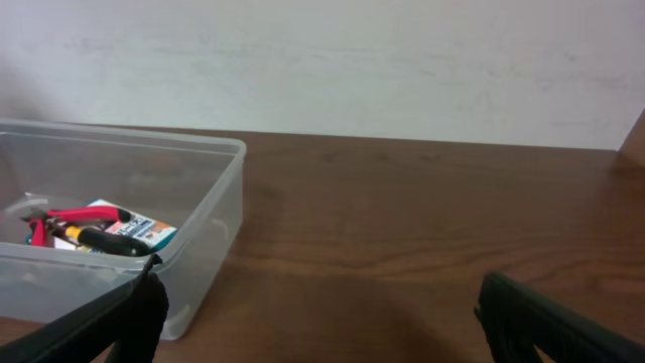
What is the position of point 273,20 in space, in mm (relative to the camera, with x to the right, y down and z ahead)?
(-74, -256, 522)

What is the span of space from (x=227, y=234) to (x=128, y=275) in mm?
128

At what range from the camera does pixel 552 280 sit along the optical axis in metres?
0.328

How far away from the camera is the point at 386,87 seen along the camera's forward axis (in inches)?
22.44

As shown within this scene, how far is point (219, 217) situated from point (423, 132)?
0.445m

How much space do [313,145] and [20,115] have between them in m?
0.580

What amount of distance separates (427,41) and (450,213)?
0.289 meters

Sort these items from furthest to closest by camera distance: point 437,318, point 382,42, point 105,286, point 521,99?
point 521,99 → point 382,42 → point 437,318 → point 105,286

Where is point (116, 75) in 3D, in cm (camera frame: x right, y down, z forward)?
(-36.2, -18.7, 57.8)

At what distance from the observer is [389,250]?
1.168 feet

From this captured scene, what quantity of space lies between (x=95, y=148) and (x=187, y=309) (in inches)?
9.21

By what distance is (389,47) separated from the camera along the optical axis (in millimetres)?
536

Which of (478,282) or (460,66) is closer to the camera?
(478,282)

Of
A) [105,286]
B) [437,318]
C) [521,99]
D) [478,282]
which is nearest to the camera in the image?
[105,286]

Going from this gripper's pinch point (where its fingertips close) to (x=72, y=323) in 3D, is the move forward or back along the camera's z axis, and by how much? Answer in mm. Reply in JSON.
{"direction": "back", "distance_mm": 31}

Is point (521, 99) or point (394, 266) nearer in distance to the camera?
point (394, 266)

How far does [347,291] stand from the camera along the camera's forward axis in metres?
0.307

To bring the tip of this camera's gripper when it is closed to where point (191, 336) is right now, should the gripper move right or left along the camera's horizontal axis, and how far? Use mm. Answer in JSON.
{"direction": "left", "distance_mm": 103}

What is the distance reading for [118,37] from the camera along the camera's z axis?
54.5cm

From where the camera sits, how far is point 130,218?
0.345 metres

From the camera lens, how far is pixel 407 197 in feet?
1.472

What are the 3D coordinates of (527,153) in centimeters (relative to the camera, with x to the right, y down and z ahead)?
(37.4, -4.7, 58.4)

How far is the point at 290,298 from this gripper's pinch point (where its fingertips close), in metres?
0.217

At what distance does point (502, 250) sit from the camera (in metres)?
0.363

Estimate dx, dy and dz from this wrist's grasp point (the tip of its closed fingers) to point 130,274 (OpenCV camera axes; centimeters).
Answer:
(-12.1, 2.6, 11.3)

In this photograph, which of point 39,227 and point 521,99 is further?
point 521,99

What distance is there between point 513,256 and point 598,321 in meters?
0.087
